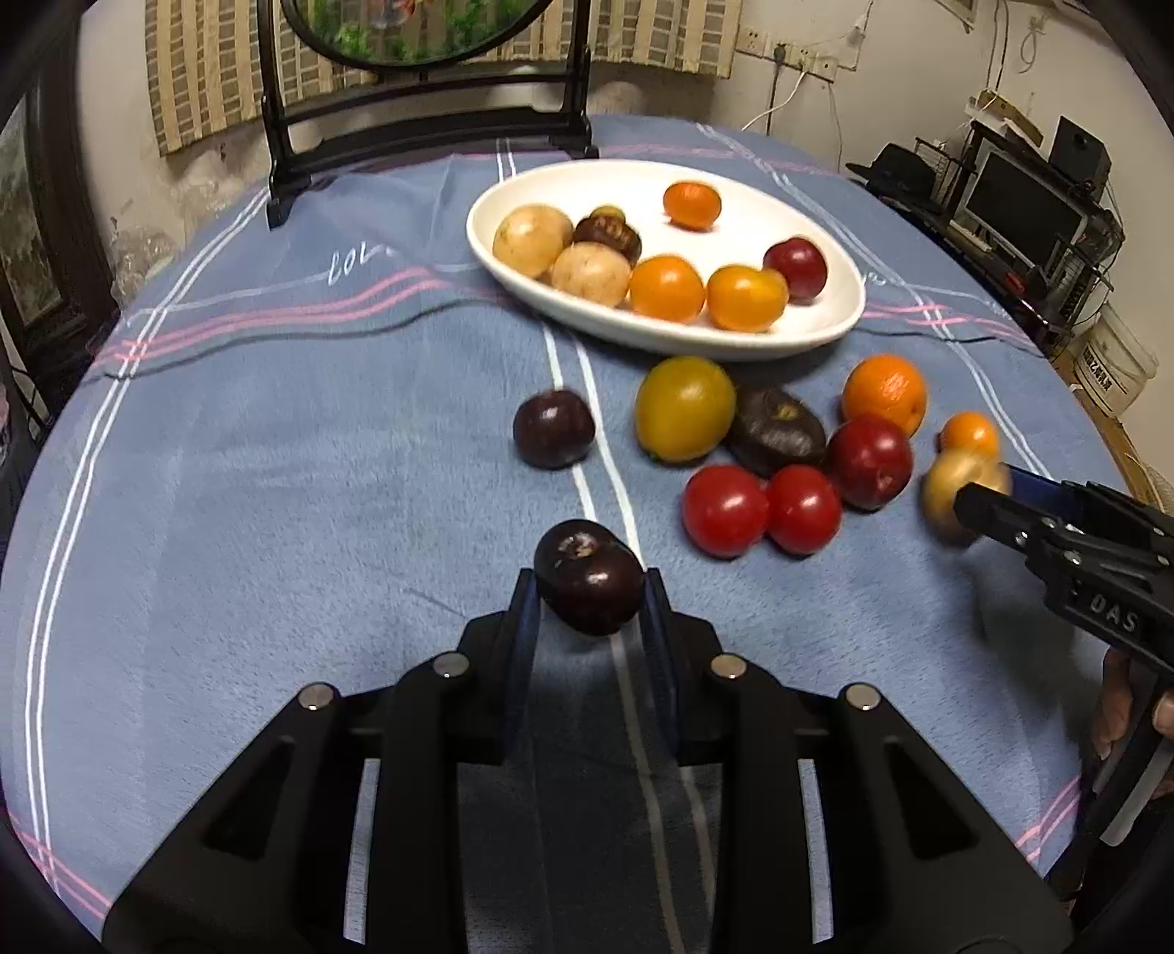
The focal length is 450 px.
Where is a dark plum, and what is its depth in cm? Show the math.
Pixel: (588, 587)
Endpoints: (545, 534), (630, 619)
Size in pixels = sqrt((630 - 545)^2 + (619 - 534)^2) = 120 px
True size: about 3.1 cm
Depth = focal length * true size / size in pixels = 450 * 3.1 / 120 = 11.6 cm
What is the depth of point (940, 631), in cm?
13.5
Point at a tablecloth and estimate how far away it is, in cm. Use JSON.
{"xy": [293, 477], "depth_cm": 16.0}
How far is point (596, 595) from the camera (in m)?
0.107
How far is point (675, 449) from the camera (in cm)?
16.8
